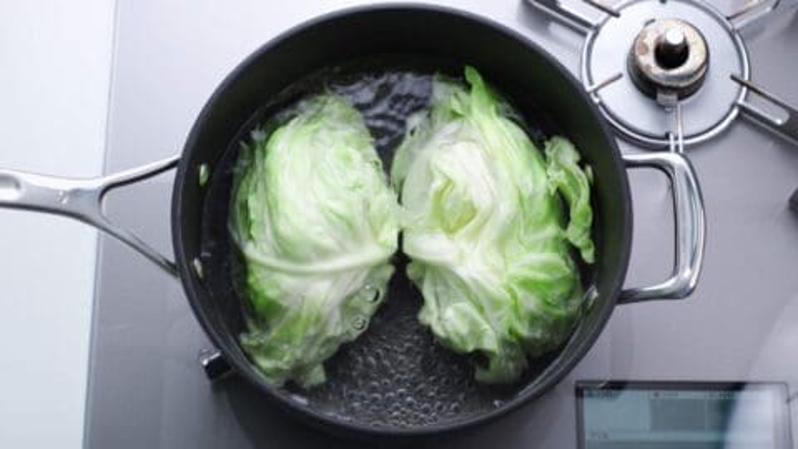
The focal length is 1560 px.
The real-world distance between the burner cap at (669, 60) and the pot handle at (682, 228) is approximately 11 cm.
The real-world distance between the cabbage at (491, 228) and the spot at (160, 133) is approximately 21 cm.
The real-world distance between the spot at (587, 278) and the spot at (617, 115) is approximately 10 cm.
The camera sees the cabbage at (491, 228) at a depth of 90 cm.
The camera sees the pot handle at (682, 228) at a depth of 89 cm.
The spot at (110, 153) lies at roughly 94 cm from the camera.
